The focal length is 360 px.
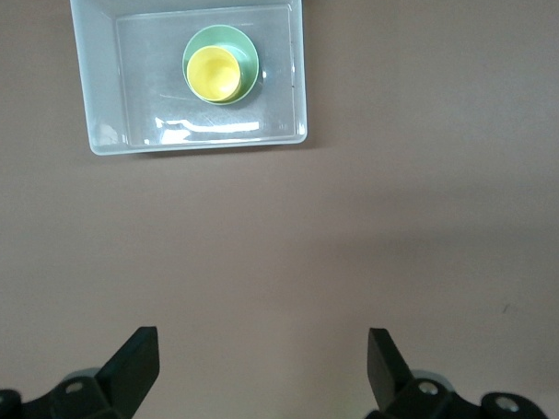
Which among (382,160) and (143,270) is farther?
(143,270)

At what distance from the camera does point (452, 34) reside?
578mm

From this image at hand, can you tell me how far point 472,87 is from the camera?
1.930 feet

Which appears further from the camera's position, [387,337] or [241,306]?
[241,306]

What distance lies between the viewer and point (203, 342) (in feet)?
2.204

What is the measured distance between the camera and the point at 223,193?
630 mm

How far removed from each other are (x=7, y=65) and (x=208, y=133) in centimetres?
35.6

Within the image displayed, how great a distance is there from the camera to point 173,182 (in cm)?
63.0

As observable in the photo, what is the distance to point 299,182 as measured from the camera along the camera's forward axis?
2.041 feet

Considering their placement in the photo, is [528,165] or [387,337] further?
[528,165]

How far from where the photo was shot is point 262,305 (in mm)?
657

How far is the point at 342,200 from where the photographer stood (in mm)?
623

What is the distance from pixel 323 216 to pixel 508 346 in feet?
1.405

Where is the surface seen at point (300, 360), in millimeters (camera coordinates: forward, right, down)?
(670, 40, 287)

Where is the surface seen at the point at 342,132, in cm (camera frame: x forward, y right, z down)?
(60.8, 10.7, -13.1)

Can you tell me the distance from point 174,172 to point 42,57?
0.290 meters

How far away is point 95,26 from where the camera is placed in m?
0.547

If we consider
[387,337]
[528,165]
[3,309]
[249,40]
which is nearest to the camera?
[387,337]

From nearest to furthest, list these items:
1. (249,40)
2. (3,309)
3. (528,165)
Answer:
1. (249,40)
2. (528,165)
3. (3,309)

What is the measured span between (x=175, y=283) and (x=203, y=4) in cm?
47.6

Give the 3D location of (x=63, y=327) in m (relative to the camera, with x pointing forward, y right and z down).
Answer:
(0.678, -0.412, 0.225)

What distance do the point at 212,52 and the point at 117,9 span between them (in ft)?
0.618

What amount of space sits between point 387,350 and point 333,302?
54.1cm
